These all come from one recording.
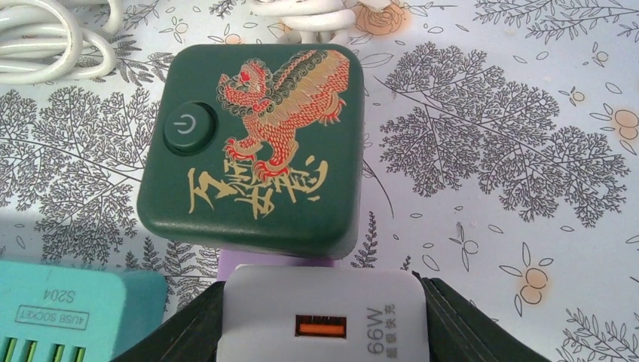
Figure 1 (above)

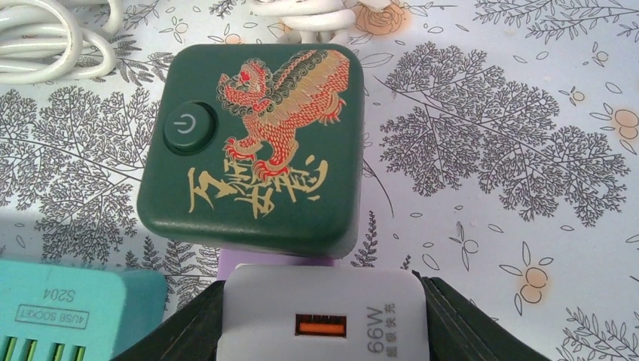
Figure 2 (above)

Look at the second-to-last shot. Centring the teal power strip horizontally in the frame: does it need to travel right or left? right
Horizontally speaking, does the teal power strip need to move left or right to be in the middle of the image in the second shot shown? right
